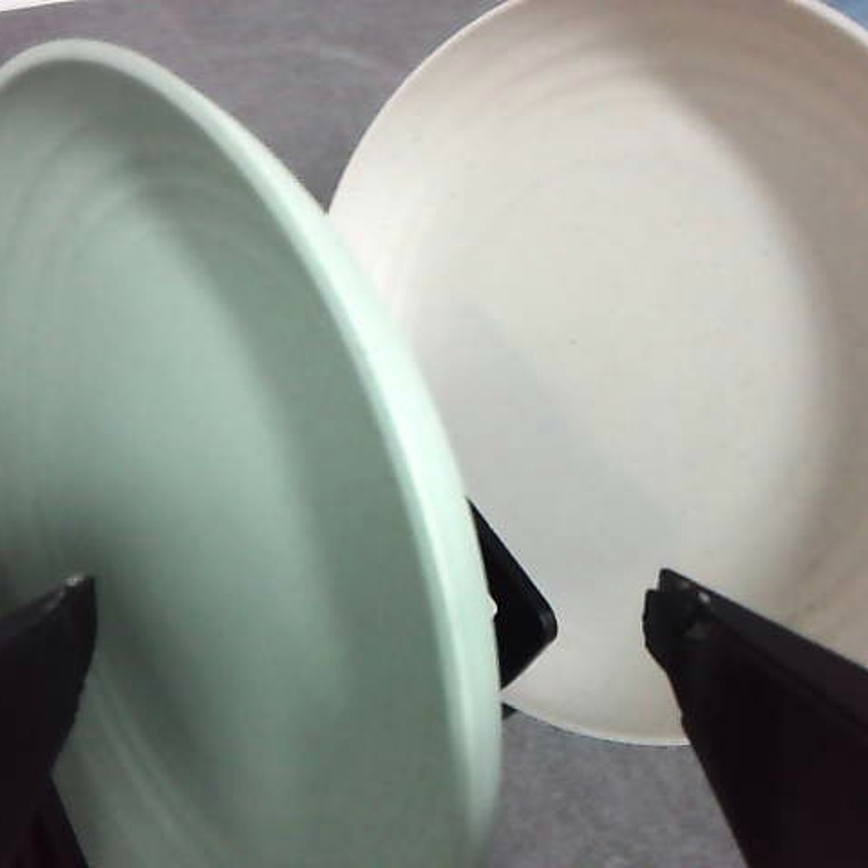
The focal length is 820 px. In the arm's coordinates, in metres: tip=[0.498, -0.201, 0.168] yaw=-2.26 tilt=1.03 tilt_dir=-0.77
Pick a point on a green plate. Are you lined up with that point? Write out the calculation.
Green plate: pixel (203, 525)
Where the gripper would land if it went straight down: (376, 601)
Offset right in the picture ≈ -0.033 m
Offset up in the picture ≈ 0.032 m
Picture right, in the arm's axes = (cos(yaw), sin(yaw)) = (cos(-2.26), sin(-2.26)) = (-0.636, -0.772)
Picture up, in the arm's axes = (-sin(yaw), cos(yaw)) = (0.772, -0.636)
Move = offset right × picture right + offset up × picture up = -0.033 × (-0.636, -0.772) + 0.032 × (0.772, -0.636) = (0.046, 0.005) m
Target = tip + move = (0.498, -0.201) + (0.046, 0.005) = (0.544, -0.196) m
Length of the move = √(0.046² + 0.005²) = 0.046 m
Lined up (within 0.02 m)? 0.046 ≥ 0.02, so no
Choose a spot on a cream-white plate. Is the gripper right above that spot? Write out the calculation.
Cream-white plate: pixel (671, 346)
Where the gripper would land if it went straight down: (376, 601)
Offset right in the picture ≈ 0.087 m
Offset up in the picture ≈ 0.100 m
Picture right, in the arm's axes = (cos(yaw), sin(yaw)) = (cos(-2.26), sin(-2.26)) = (-0.636, -0.772)
Picture up, in the arm's axes = (-sin(yaw), cos(yaw)) = (0.772, -0.636)
Move = offset right × picture right + offset up × picture up = 0.087 × (-0.636, -0.772) + 0.100 × (0.772, -0.636) = (0.022, -0.131) m
Target = tip + move = (0.498, -0.201) + (0.022, -0.131) = (0.520, -0.332) m
Length of the move = √(0.022² + (-0.131)²) = 0.133 m
Lined up (within 0.02 m)? 0.133 ≥ 0.02, so no
